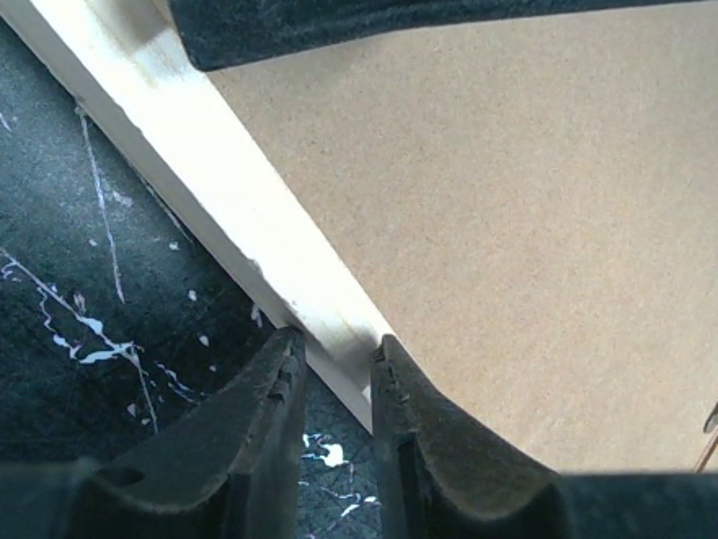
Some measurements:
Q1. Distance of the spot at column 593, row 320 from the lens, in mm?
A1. 224 millimeters from the camera.

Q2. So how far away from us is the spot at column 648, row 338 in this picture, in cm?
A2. 25.3 centimeters from the camera.

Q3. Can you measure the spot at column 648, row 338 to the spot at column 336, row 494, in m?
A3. Around 0.133 meters.

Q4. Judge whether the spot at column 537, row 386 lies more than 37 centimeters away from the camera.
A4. no

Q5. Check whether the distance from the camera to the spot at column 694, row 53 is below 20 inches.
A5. yes

